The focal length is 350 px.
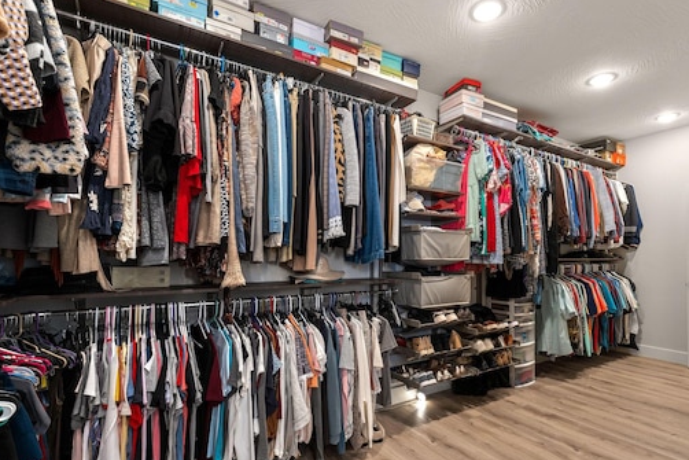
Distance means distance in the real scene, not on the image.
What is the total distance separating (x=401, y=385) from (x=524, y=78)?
272cm

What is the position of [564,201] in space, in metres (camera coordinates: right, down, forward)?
(2.04, -0.26, 3.07)

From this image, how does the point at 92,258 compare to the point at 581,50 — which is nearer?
the point at 92,258

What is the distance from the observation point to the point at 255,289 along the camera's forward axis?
6.72 feet

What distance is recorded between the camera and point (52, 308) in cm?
183

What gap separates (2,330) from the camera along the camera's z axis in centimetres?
153

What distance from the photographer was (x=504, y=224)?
2785mm

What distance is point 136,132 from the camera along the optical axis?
1597mm

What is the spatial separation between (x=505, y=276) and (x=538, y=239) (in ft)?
1.41

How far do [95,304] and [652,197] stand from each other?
17.9ft

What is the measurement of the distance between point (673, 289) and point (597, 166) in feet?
5.45

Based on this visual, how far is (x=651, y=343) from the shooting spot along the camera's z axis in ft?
12.4

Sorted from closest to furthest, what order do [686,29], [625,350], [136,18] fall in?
[136,18] < [686,29] < [625,350]

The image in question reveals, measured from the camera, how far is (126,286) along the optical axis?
1752 mm

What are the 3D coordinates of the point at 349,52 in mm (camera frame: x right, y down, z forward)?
(47, -1119, 2313)

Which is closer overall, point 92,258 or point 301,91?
point 92,258

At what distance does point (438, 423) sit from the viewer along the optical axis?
7.73 feet

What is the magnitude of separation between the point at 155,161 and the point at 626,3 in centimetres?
267

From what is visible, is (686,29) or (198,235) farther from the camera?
(686,29)

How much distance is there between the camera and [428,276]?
7.90 ft

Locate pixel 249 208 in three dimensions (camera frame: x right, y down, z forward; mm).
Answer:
(-471, -103, 1819)

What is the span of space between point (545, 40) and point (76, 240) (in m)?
2.93

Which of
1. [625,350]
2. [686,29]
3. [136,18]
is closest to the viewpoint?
[136,18]
